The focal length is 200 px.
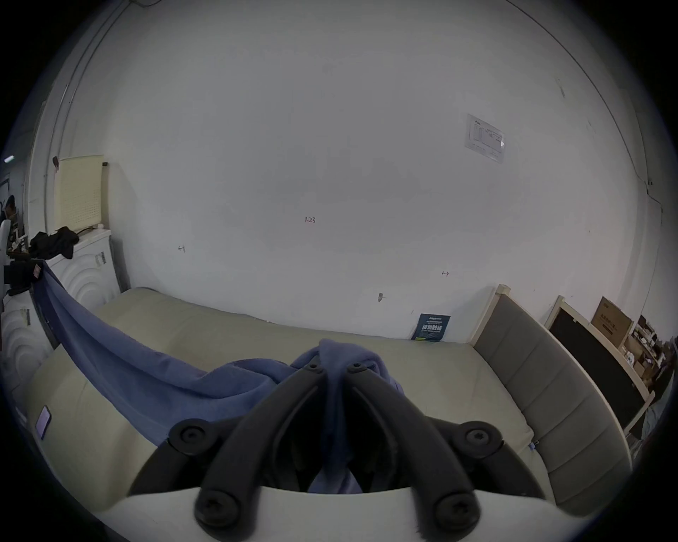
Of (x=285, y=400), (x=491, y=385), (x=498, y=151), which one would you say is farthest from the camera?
(x=498, y=151)

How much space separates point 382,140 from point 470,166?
41.2cm

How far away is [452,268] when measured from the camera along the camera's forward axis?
827 mm

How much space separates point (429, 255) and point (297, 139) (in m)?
0.703

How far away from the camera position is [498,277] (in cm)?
86.4

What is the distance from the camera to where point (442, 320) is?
34.67 inches

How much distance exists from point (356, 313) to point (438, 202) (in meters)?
0.600

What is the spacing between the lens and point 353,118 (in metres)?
0.600

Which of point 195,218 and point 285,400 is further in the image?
point 195,218

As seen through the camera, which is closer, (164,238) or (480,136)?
(480,136)

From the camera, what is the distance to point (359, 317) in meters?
0.895

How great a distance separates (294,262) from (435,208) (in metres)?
0.616

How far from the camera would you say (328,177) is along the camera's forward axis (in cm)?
68.2

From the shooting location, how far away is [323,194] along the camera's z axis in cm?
70.4

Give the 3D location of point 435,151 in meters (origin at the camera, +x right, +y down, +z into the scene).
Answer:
(0.386, -0.480, 0.651)

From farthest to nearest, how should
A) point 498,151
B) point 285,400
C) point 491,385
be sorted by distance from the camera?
point 498,151
point 491,385
point 285,400

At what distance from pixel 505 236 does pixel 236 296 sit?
53.08 inches

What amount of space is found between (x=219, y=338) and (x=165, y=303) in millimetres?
425

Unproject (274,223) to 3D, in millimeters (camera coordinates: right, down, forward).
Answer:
(-247, -186, 732)

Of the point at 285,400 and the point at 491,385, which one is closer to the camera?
the point at 285,400

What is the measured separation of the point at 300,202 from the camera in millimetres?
711

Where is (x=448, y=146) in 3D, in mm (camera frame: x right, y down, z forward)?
(450, -514, 641)

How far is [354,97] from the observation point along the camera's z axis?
56.6 centimetres
